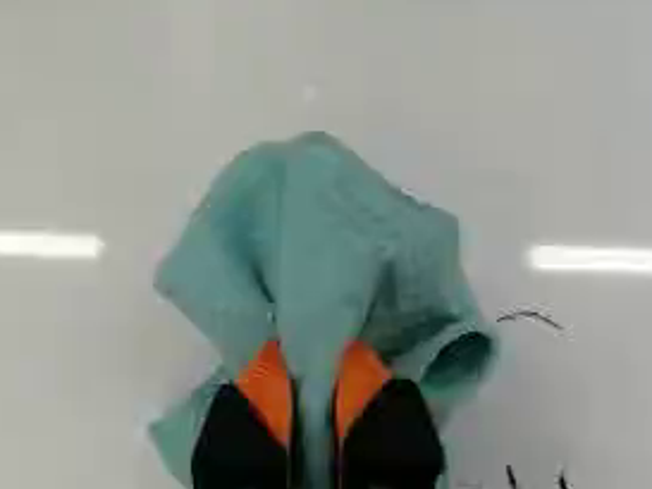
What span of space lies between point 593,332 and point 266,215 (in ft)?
0.56

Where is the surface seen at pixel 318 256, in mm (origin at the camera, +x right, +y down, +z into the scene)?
(-2, 3, 148)

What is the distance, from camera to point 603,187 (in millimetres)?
284

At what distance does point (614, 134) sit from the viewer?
0.30 metres

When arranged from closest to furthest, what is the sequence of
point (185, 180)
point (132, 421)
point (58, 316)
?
point (132, 421)
point (58, 316)
point (185, 180)

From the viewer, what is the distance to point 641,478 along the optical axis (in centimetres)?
22.8

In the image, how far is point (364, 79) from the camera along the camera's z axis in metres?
0.32

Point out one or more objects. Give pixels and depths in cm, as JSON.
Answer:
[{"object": "towel", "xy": [323, 234], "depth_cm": 15.1}]

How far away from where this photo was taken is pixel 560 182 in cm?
28.6

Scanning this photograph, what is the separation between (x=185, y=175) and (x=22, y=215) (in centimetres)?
8.4

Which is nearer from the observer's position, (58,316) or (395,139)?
(58,316)

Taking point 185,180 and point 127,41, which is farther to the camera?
point 127,41

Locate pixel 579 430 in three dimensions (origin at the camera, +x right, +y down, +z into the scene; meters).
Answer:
(0.105, 0.078, 0.237)

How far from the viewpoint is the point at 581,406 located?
0.24m

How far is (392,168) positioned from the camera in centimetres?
29.1

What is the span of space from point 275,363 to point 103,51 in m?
0.26

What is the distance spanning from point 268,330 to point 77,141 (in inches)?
8.13

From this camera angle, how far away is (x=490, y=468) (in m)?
0.23
